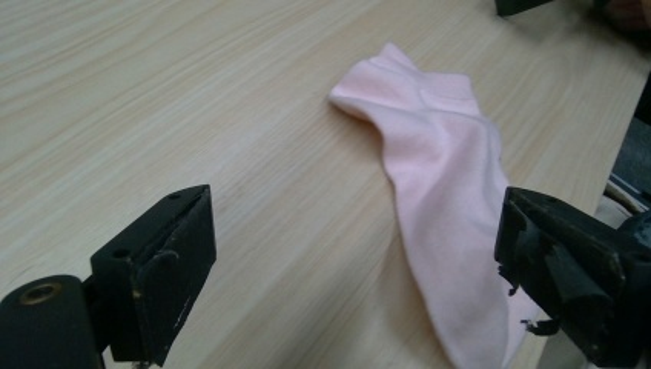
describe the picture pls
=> A wrist-camera view of a soft pink sock-like cloth lying on a pale wood-grain table, with black gripper fingers on either side of the frame.
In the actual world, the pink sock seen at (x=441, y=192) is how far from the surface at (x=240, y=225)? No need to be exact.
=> Looks like 0.10m.
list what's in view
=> A pink piece of fabric that looks like a sock, a light wood-grain tabletop, black gripper jaws, and some dark items at the right edge.
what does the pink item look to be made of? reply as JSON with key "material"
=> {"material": "soft fabric"}
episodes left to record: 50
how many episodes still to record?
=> 50 episodes
